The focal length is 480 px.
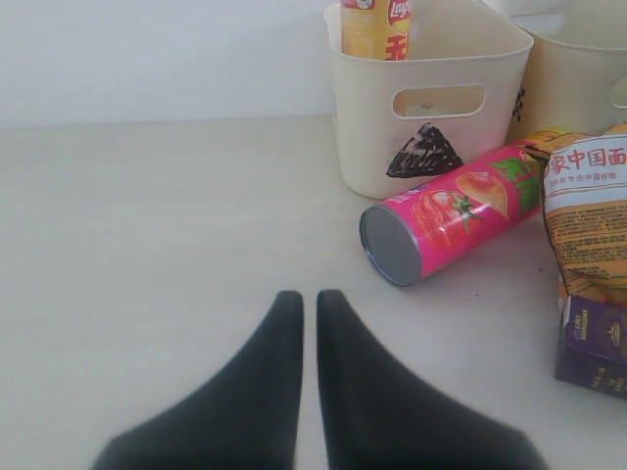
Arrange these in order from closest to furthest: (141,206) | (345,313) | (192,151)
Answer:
1. (345,313)
2. (141,206)
3. (192,151)

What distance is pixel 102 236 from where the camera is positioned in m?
0.46

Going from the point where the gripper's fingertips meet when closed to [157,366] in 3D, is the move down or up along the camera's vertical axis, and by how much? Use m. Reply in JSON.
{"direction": "down", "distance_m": 0.074}

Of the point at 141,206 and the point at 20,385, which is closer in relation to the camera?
the point at 20,385

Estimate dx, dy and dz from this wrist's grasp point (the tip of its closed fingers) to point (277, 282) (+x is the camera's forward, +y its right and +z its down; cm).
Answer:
(28.1, -3.0, 2.5)

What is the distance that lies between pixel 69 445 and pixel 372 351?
0.28 metres

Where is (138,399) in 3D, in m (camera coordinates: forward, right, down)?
(0.314, -0.112, 0.120)

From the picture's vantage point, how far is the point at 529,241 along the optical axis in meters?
0.44

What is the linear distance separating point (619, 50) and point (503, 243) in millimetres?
176

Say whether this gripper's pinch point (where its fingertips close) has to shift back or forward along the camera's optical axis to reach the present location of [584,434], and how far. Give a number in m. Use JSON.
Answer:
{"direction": "forward", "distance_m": 0.168}

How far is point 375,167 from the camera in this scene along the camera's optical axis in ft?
1.53

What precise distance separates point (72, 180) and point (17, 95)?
0.20 m

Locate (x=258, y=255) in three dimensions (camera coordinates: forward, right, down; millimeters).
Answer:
(431, -48, 37)

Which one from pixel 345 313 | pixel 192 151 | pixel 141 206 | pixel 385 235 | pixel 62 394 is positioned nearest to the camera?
pixel 345 313

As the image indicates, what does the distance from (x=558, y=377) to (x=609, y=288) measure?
0.07 metres

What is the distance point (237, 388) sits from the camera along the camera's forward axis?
2.84 inches

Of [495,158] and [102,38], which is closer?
[495,158]

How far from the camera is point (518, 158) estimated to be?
0.39 m

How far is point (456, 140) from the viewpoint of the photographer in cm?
44.0

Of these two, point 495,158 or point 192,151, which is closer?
point 495,158

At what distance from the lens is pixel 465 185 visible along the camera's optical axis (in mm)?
369

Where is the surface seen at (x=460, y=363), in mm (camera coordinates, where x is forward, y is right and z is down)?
(331, 102, 102)

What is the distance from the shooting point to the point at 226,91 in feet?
2.17

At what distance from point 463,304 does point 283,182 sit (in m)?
0.24

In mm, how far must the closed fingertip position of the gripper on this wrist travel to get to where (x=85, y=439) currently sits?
244

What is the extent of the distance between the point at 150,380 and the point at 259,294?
10.3 centimetres

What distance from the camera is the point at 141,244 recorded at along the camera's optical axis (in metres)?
0.45
